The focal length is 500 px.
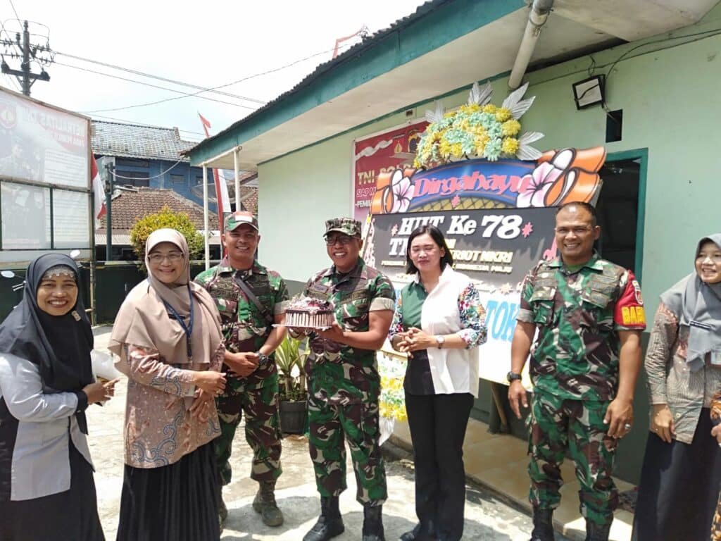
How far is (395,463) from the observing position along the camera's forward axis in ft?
12.8

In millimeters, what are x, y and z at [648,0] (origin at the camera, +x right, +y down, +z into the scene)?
(1553, -1458, 2686)

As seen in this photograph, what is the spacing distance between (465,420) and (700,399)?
103 centimetres

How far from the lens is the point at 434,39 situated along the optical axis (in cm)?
364

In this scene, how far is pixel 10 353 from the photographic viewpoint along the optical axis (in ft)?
6.23

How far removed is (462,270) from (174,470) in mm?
2250

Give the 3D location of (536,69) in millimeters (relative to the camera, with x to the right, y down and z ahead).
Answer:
(1377, -1576, 3900)

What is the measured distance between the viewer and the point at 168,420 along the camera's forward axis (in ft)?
7.20

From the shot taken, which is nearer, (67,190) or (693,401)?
(693,401)

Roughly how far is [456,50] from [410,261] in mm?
1887

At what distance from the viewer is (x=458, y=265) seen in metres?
3.61

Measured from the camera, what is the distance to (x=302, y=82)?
538cm

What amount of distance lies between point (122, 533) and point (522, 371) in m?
2.18

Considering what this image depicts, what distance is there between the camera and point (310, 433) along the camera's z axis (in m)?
2.73

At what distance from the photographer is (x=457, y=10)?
11.2ft

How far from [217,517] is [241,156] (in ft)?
22.2

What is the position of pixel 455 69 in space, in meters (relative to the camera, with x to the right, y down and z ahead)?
(0.79, -1.66, 4.11)

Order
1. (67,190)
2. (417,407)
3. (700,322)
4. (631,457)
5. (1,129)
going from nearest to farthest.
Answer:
(700,322), (417,407), (631,457), (1,129), (67,190)

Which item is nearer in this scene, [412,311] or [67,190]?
[412,311]

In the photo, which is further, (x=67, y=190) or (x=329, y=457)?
(x=67, y=190)

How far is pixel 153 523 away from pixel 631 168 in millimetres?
3648

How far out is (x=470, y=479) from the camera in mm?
3598

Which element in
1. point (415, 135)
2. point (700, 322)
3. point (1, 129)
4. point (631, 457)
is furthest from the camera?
point (1, 129)
